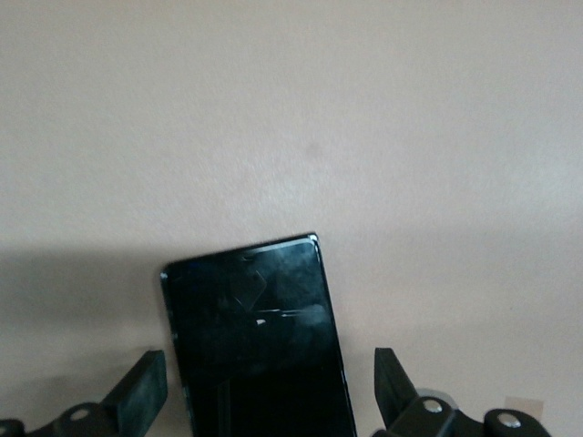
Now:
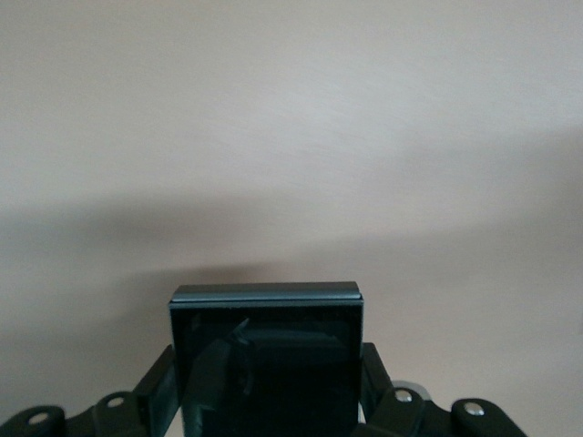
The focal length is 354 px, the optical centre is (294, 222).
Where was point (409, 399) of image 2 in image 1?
on the gripper
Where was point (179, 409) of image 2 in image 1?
on the gripper
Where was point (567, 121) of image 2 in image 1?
[476, 139]
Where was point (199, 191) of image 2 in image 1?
out of view
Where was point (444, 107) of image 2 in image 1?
[310, 91]
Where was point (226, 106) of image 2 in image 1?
out of view
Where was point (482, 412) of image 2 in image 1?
on the gripper
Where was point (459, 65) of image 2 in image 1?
[333, 40]
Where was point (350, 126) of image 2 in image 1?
[163, 90]
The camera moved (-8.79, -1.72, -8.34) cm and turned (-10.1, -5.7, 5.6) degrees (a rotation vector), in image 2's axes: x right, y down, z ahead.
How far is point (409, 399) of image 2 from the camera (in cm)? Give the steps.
Match in image 1: it moves with the camera, so can't triangulate
Depth by eye ~ 10.7 cm
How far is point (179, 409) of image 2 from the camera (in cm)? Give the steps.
Match in image 1: it moves with the camera, so can't triangulate
Depth by eye ~ 14.2 cm
